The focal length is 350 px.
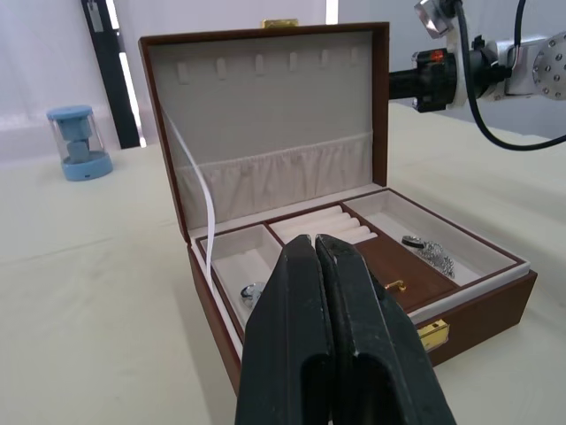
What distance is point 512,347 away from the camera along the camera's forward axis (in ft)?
0.842

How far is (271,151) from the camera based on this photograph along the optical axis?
0.344 m

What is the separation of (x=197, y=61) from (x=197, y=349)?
0.236 metres

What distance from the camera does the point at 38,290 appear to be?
33.8 centimetres

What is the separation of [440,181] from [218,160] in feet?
1.157

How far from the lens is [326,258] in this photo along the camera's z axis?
8.0 cm

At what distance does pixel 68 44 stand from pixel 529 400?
0.978 meters

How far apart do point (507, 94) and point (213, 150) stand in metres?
0.309

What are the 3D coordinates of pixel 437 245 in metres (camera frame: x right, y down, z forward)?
(0.134, 0.030, 0.301)

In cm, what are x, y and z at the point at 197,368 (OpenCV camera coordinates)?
(-6.3, 11.6, 25.5)

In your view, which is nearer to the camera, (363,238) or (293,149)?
(363,238)

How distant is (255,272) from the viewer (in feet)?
0.971

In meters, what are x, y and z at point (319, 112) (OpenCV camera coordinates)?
(0.037, -0.101, 0.355)

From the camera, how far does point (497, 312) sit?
0.253 metres

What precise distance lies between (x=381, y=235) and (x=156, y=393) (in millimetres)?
209

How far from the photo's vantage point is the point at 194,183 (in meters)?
0.320

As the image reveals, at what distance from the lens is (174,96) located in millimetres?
296

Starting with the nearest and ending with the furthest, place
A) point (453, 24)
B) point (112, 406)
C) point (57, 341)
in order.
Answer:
point (112, 406)
point (57, 341)
point (453, 24)

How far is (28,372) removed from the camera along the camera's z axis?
25.6 centimetres

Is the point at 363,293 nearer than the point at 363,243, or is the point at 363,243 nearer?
the point at 363,293

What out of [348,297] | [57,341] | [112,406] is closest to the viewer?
[348,297]

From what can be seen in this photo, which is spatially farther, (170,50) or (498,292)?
(170,50)

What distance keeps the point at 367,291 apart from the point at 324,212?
0.893ft
